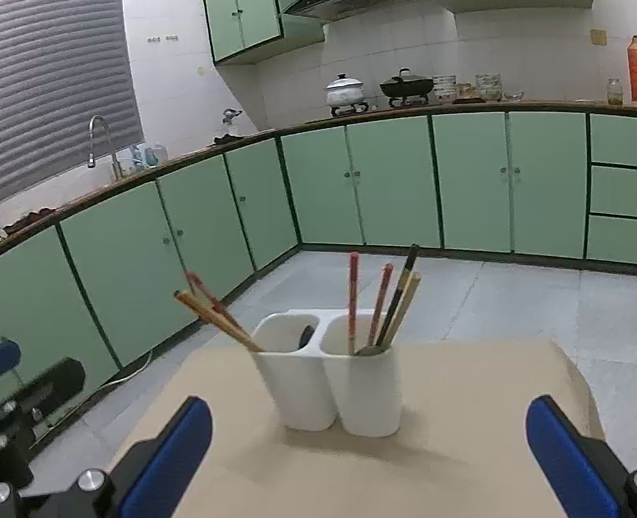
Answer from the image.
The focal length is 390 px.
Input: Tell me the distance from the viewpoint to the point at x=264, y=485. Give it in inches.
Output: 13.8 in
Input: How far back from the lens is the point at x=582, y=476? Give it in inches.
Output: 2.5 in
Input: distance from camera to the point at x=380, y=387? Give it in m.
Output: 0.352 m
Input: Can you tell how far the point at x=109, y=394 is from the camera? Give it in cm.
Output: 142.4 cm
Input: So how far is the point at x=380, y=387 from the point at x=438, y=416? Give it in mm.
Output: 95 mm
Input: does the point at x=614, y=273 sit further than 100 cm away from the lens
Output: yes
